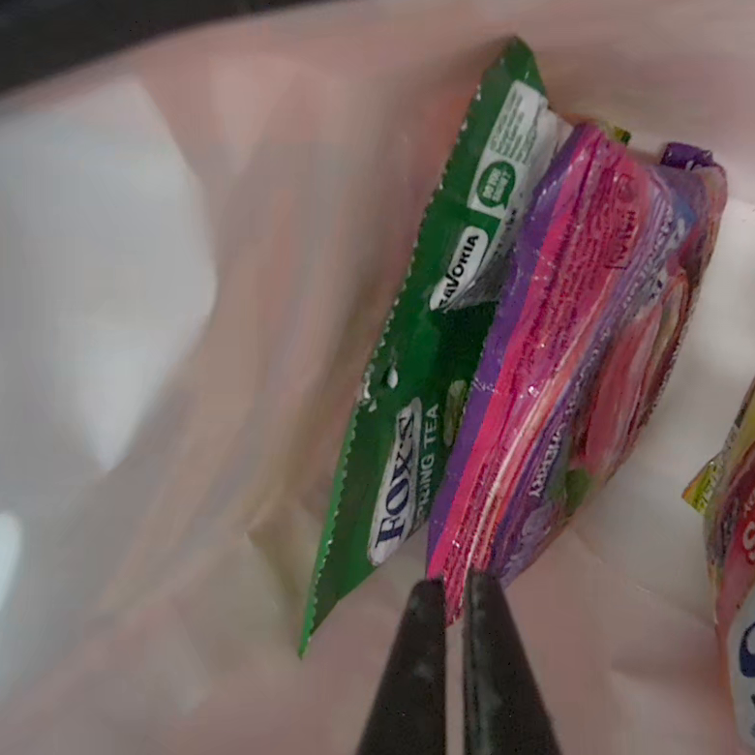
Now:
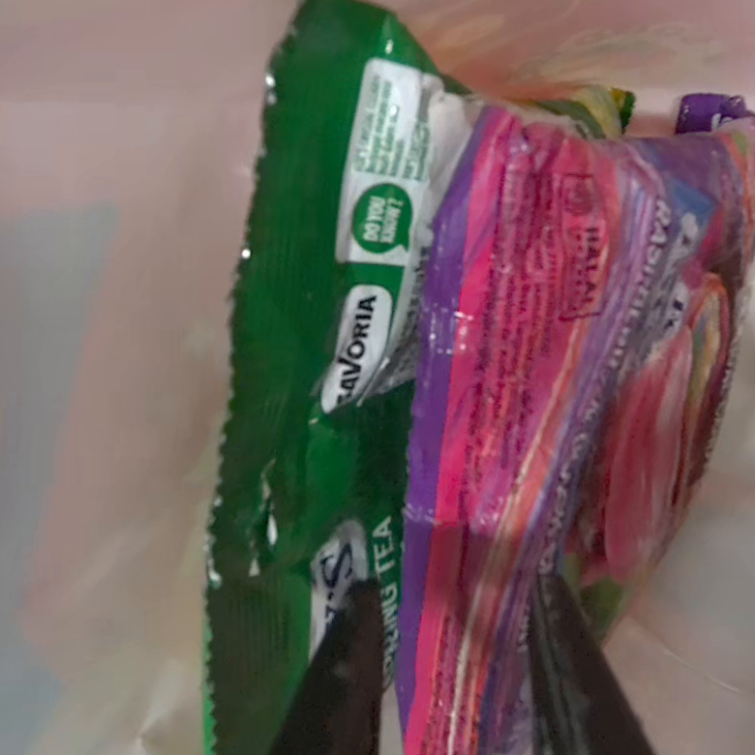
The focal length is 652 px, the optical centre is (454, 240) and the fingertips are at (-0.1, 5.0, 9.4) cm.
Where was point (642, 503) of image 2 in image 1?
[611, 424]
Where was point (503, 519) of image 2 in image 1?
[541, 395]
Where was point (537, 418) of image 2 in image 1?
[577, 328]
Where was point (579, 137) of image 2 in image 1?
[631, 159]
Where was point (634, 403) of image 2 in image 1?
[622, 345]
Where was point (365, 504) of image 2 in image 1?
[429, 388]
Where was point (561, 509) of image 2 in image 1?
[574, 399]
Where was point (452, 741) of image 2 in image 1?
[470, 557]
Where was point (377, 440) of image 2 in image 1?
[448, 342]
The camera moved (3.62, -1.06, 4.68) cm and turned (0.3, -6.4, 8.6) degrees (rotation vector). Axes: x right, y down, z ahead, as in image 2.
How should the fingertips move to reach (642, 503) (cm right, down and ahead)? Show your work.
In image 1: (611, 424)
Lens distortion: small
Corrected for the turn = (611, 424) rotated by (-0.3, 6.4, -8.6) degrees = (718, 402)
Parallax in y = 402 − 503 = -101 px
Pixels from centre = 402 − 240 = 162 px
Depth = (focal length × move down − pixels from centre × move ahead) ÷ parallax = (652 × (-1.06) − 162 × 4.68) ÷ (-101) = (-691.12 − 758.16) ÷ (-101) = -1449.28 ÷ (-101) = 14.3 cm
Right of the camera ≈ 4.2 cm
Down from the camera ≈ 5.4 cm
Offset = (right, down, depth) − fingertips = (4.2, 5.4, 14.3) − (-0.1, 5.0, 9.4) = (4.3, 0.4, 4.9) cm
Between the fingers? no
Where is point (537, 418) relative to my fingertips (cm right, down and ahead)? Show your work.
In image 1: (577, 328)
Lens distortion: small
Corrected for the turn = (577, 328) rotated by (-0.3, 6.4, -8.6) degrees = (667, 309)
Parallax in x = 667 − 537 = 130 px
Pixels from centre = 667 − 454 = 213 px
Depth = (focal length × move right − pixels from centre × move ahead) ÷ parallax = (652 × 3.62 − 213 × 4.68) ÷ 130 = (2360.24 − 996.84) ÷ 130 = 1363.4 ÷ 130 = 10.5 cm
Right of the camera ≈ 1.3 cm
Down from the camera ≈ 2.7 cm
Offset = (right, down, depth) − fingertips = (1.3, 2.7, 10.5) − (-0.1, 5.0, 9.4) = (1.4, -2.3, 1.1) cm
Between the fingers? no
